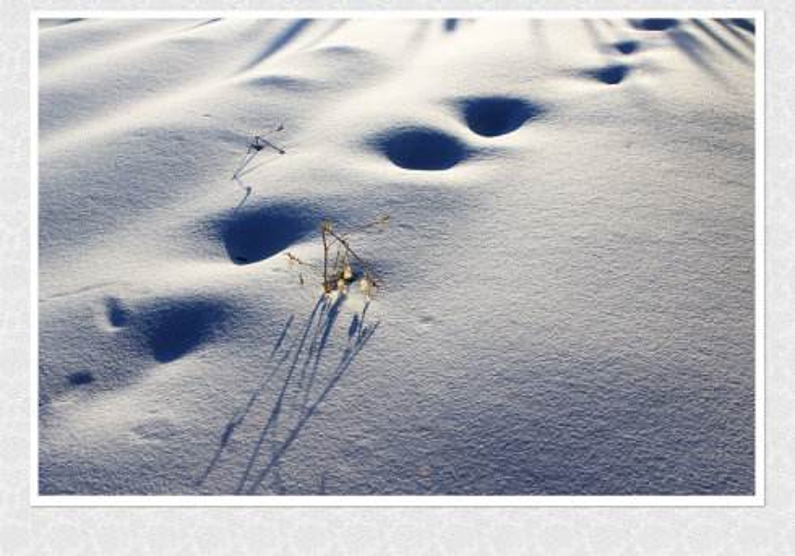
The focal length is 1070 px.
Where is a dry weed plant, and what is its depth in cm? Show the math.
Position in the image: (341, 260)
Opposite edges: (299, 278), (388, 222)
Size in pixels = sqrt((388 - 299)^2 + (278 - 222)^2) = 105 px
Actual size: about 25.0 cm
Distance = focal length * actual size / size in pixels = 1070 * 25.0 / 105 = 254.8 cm
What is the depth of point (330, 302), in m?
2.482
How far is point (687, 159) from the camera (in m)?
2.764
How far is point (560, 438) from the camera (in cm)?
222.0
